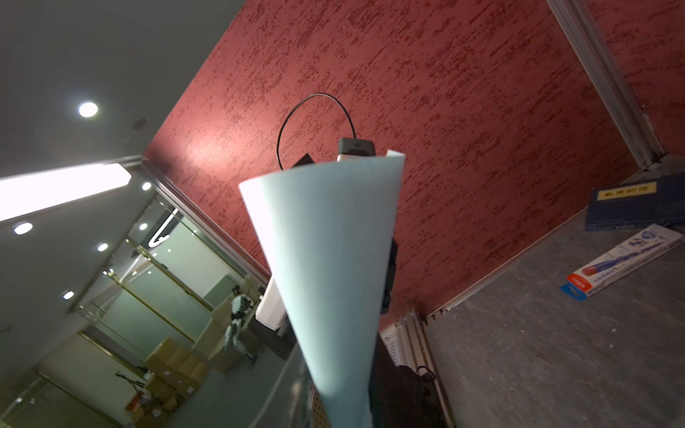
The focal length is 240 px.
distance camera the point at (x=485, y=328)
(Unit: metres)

0.599

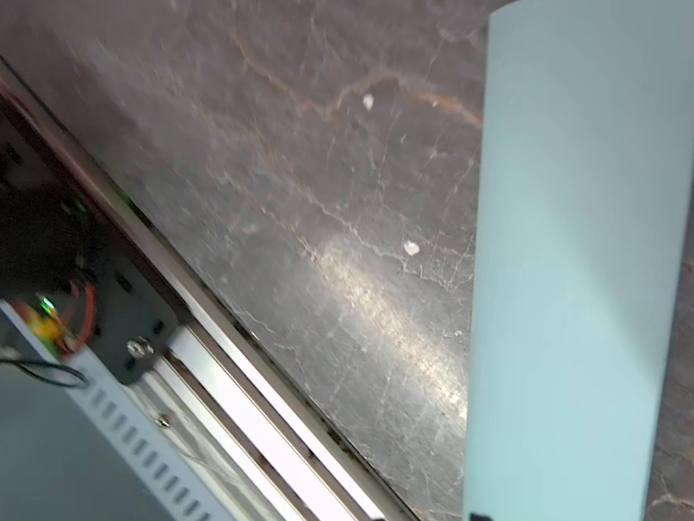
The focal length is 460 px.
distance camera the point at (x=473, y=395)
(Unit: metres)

0.255

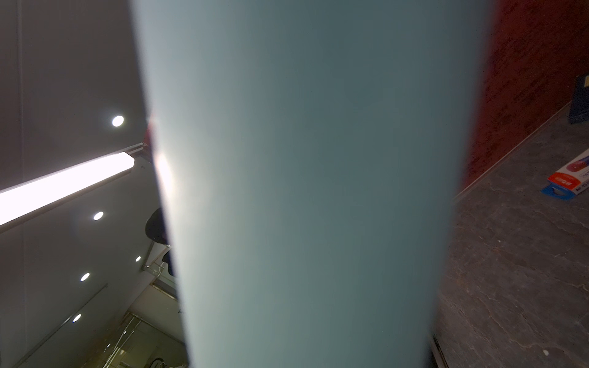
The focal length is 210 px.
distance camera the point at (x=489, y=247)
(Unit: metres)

0.449

